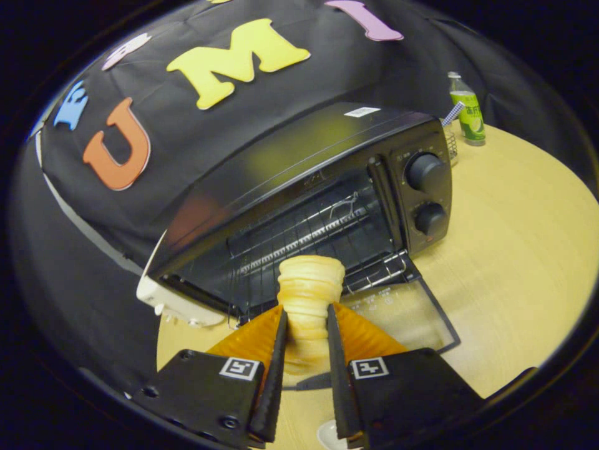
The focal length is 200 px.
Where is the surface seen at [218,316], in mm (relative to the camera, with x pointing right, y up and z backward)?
(-142, -180, -293)

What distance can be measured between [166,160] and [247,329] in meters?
0.59

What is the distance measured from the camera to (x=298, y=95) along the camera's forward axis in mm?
432

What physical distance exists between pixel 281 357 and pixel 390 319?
6.60 inches

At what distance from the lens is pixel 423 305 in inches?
7.03

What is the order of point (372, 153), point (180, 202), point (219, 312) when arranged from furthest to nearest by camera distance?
point (180, 202) > point (219, 312) > point (372, 153)

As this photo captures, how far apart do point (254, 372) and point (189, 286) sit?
197 mm

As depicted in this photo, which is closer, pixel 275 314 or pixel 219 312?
pixel 275 314

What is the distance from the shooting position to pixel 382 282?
7.63 inches

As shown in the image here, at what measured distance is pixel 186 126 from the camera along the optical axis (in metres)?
0.42

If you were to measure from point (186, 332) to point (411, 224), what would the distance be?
0.47 m

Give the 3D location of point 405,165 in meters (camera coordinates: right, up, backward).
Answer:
(0.081, 0.053, -0.132)

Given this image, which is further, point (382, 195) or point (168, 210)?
point (168, 210)

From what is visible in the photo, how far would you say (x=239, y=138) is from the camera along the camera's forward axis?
18.98 inches

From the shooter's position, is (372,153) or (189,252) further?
(189,252)

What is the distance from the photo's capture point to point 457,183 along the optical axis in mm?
266

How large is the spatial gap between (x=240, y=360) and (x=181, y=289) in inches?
7.26

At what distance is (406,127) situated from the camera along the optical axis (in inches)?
4.42

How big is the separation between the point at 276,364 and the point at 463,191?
1.200 feet

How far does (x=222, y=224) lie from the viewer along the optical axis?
0.480 ft

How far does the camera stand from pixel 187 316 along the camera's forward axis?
0.28 metres

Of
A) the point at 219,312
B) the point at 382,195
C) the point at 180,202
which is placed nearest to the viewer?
the point at 382,195

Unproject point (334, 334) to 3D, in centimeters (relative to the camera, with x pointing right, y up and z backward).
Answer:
(1.9, -6.9, -9.4)
